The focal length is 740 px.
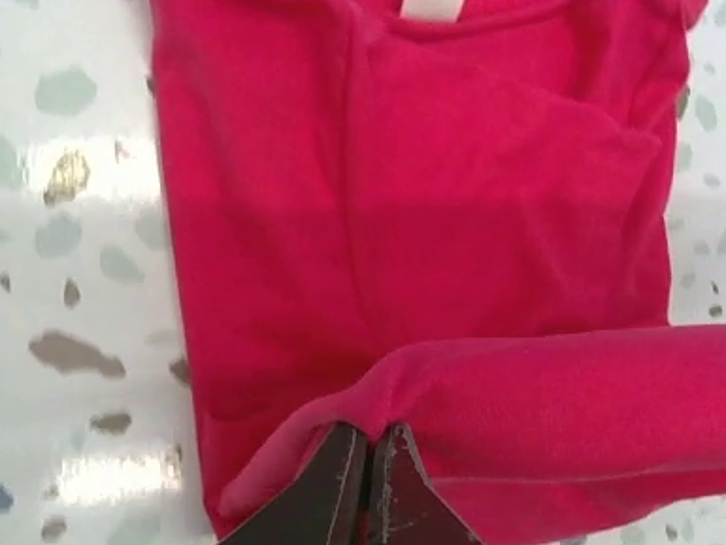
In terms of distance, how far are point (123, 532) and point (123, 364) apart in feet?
0.195

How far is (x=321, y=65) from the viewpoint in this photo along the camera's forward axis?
277 mm

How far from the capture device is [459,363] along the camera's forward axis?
152 millimetres

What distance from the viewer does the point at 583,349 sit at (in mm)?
162

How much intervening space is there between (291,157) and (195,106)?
3.8cm

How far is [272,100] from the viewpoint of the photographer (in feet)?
0.895

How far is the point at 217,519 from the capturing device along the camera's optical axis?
0.872 feet

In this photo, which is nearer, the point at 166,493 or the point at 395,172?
the point at 166,493

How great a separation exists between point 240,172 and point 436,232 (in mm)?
84

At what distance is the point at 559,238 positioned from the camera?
32.4cm

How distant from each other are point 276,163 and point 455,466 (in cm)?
15.3

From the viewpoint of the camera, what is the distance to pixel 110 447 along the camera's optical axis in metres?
0.257

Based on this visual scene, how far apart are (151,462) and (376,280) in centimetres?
10.6

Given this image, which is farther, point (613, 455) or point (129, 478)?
point (129, 478)

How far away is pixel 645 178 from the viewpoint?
34.4 cm

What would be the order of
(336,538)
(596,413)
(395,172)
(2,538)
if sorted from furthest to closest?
(395,172) → (2,538) → (596,413) → (336,538)

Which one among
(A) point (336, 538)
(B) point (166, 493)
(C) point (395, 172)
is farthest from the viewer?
(C) point (395, 172)

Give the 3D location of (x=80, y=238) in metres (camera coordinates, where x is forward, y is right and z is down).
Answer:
(0.254, -0.095, -0.011)

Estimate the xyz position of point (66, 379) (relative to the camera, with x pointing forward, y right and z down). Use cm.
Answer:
(25.2, -9.9, 3.6)

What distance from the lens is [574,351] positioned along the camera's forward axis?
16.1 centimetres

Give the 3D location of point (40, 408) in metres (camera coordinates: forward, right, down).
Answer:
(0.248, -0.107, 0.045)

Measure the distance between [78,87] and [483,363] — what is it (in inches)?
6.92

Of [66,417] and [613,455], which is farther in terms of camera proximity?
[66,417]
